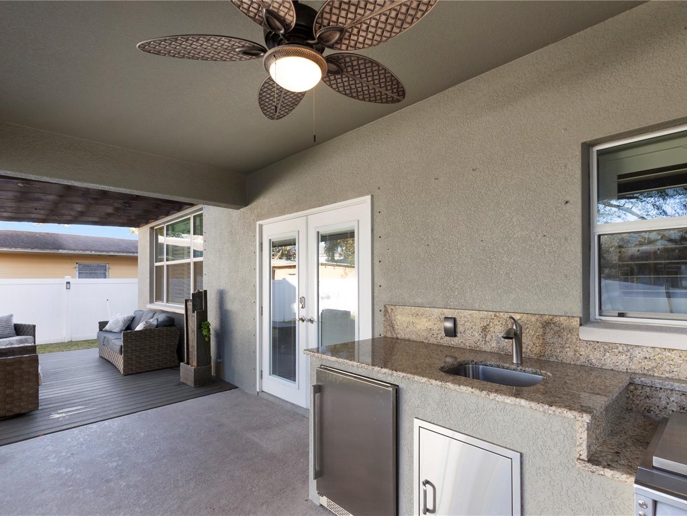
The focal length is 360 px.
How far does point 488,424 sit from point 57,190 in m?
5.74

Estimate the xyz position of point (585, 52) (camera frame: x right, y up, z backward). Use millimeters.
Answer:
(1292, 1095, -1878)

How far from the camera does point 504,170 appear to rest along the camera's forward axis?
219cm

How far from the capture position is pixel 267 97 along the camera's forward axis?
1.75 meters

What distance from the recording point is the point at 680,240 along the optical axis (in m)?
1.70

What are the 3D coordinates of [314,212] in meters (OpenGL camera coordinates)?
(-0.28, 0.46, -3.66)

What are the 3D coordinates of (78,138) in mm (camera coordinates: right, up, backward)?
(-2440, 1098, -3405)

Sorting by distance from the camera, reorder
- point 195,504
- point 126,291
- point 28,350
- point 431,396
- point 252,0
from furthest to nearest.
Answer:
point 126,291
point 28,350
point 195,504
point 431,396
point 252,0

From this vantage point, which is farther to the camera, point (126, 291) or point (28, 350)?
point (126, 291)

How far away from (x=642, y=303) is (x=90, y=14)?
3.12 metres

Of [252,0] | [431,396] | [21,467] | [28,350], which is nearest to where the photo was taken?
[252,0]

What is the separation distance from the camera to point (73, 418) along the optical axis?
392cm

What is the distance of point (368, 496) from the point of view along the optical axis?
1951 millimetres

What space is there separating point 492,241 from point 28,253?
1294cm

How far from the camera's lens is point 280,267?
13.8 ft

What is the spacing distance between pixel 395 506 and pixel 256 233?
3.39 meters

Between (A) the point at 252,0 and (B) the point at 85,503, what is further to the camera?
(B) the point at 85,503

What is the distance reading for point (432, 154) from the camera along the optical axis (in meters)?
2.60

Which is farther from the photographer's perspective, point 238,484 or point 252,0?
point 238,484

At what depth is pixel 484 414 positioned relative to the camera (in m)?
1.50

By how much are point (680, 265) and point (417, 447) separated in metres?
1.56

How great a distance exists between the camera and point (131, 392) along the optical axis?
4.74 meters

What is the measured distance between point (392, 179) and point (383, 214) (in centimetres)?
29
